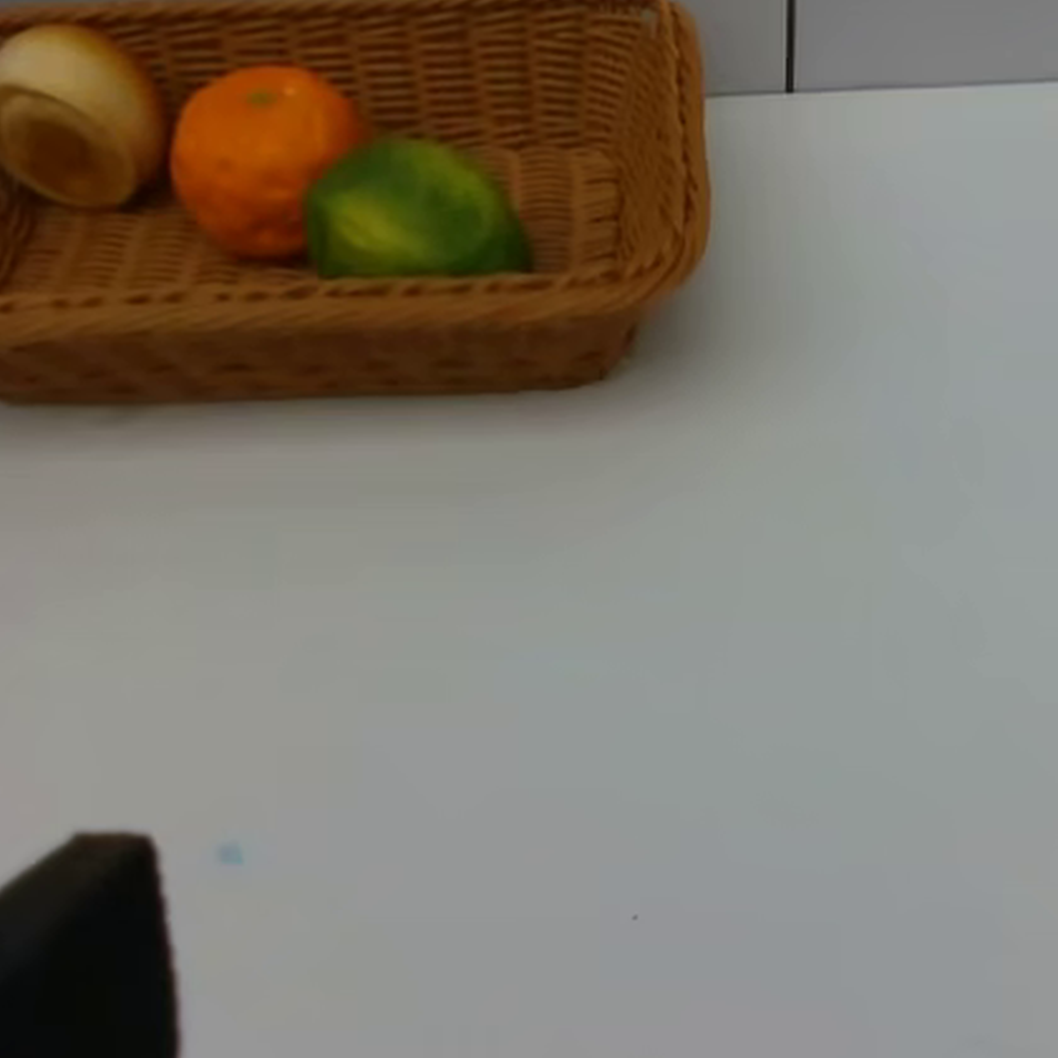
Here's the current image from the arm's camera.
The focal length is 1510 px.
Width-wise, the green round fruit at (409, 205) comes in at 69 mm.
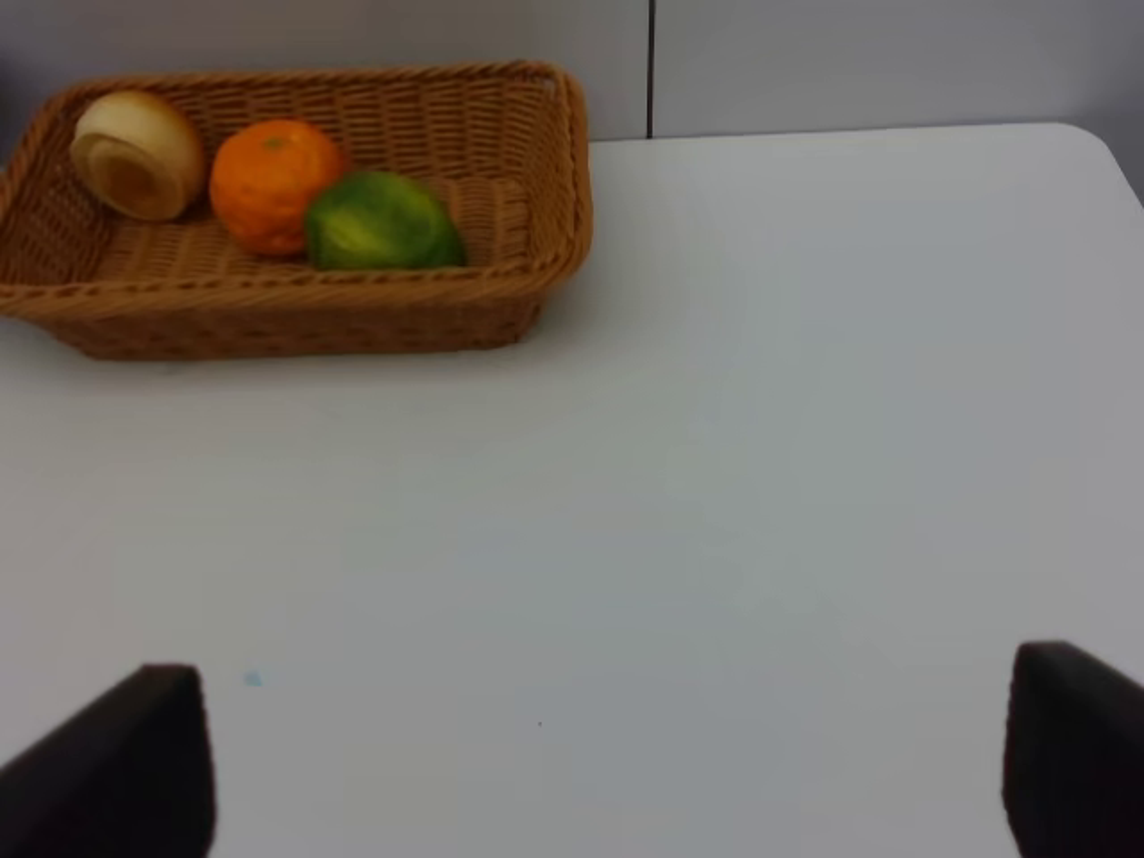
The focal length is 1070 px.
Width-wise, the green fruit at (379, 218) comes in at 68 mm.
